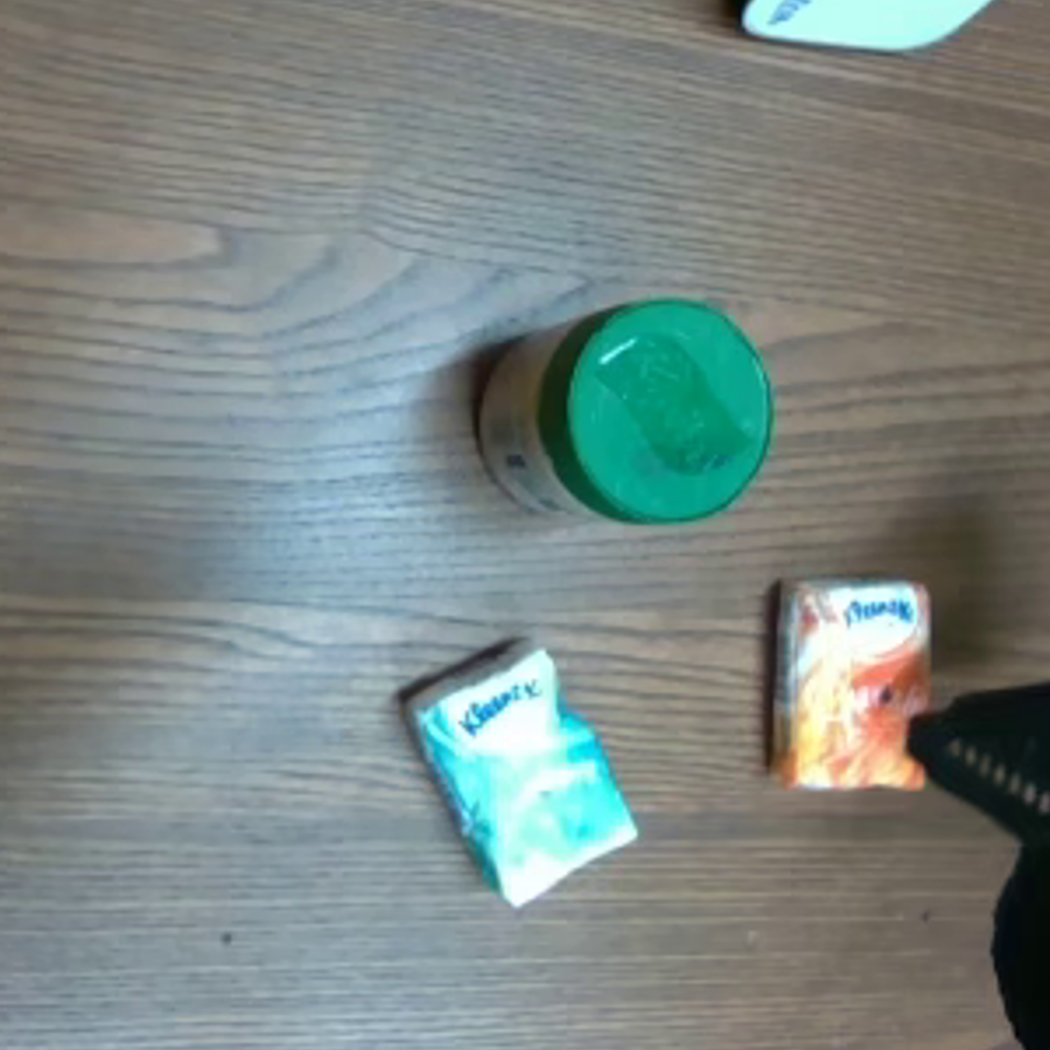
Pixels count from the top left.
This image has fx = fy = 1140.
> In image pixel coordinates, with x growing rightward, does the teal pouch have a smaller x value than the orange packet at x=855, y=624?
1. yes
2. no
1
> Which way do you tap the teal pouch, right or left in this view, to open the gap between it and the orange packet at x=855, y=624?
1. left
2. right
1
